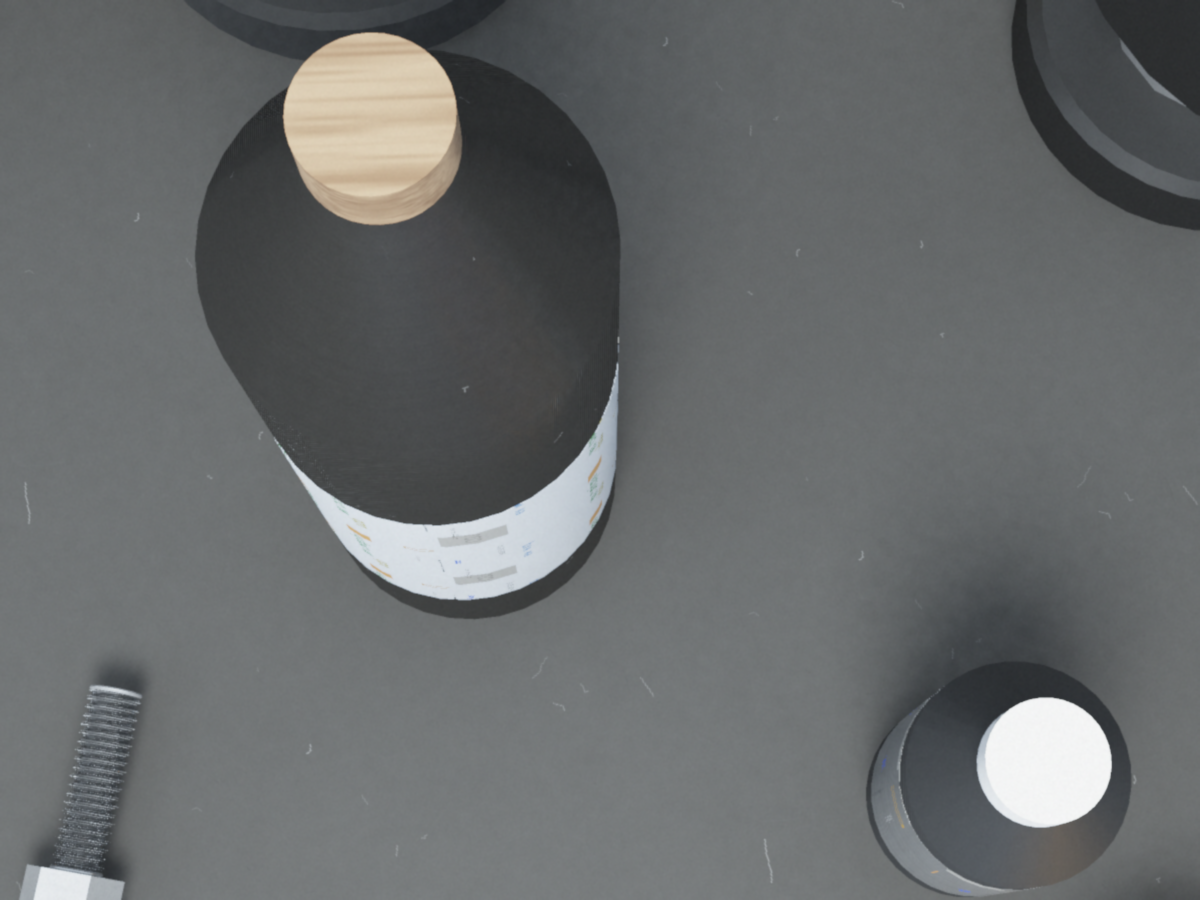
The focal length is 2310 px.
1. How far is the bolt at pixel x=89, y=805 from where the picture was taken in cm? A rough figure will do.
67
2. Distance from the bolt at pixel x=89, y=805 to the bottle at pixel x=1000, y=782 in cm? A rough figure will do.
27
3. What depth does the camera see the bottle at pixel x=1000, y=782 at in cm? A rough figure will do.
55
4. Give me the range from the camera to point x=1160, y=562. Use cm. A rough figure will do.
70
